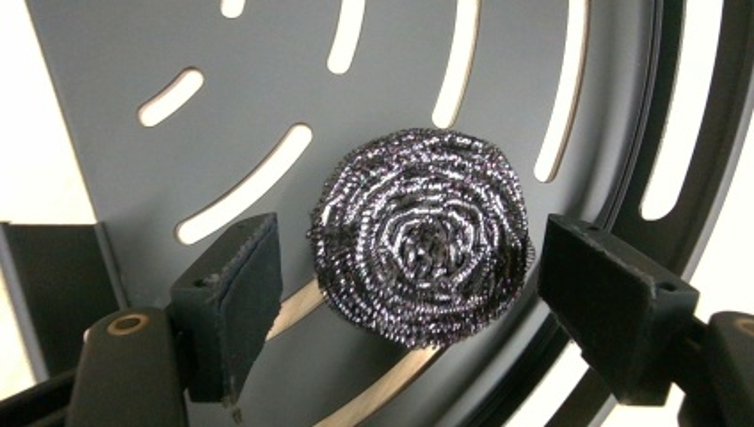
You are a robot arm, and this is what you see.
true width of the round steel-wool scourer @ column 418, row 235 (m) = 0.05
depth reading for the dark fan-shaped tray @ column 116, row 72 (m) = 0.13
camera-to-round steel-wool scourer @ column 418, row 235 distance (m) = 0.09
